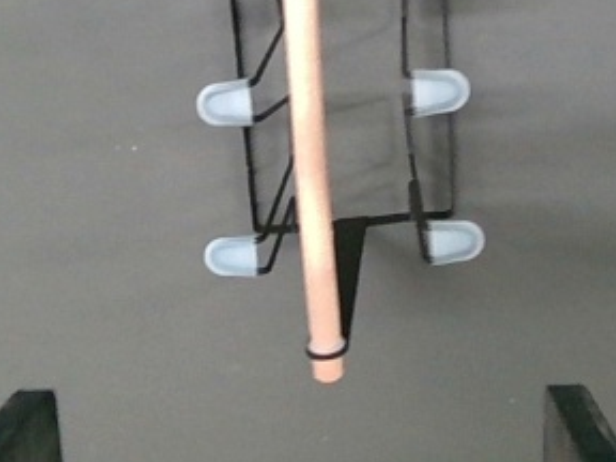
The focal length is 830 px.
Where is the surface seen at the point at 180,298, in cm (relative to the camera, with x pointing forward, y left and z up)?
(58.3, 8.6, -4.4)

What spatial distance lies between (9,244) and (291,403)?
0.223 metres

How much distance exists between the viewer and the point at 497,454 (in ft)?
1.976

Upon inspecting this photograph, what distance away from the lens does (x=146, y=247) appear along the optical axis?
572mm

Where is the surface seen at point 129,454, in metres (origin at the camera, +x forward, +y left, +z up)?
(0.630, 0.128, -0.159)

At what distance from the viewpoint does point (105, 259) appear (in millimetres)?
578

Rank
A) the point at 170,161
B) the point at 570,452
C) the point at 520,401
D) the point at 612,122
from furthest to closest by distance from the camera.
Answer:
the point at 520,401, the point at 170,161, the point at 612,122, the point at 570,452

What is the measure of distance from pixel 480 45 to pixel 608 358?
234 millimetres

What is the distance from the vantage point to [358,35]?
0.510 m

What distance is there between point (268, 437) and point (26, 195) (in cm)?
23.8

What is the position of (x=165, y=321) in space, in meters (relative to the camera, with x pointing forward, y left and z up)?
(0.590, 0.097, -0.061)

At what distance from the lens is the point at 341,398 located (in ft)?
1.964

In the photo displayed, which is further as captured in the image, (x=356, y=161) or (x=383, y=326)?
(x=383, y=326)

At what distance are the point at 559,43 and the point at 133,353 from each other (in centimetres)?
35.7

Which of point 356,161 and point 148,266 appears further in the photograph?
point 148,266

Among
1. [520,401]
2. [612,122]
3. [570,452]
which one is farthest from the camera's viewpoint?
[520,401]

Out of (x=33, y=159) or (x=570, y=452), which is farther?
(x=33, y=159)

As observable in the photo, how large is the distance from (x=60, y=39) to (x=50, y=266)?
0.514 ft

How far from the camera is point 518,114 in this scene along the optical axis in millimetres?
517

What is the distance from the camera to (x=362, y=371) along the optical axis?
0.590 m

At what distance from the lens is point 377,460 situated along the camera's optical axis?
2.011 feet

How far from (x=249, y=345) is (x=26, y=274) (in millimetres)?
160

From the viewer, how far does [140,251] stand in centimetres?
57.4
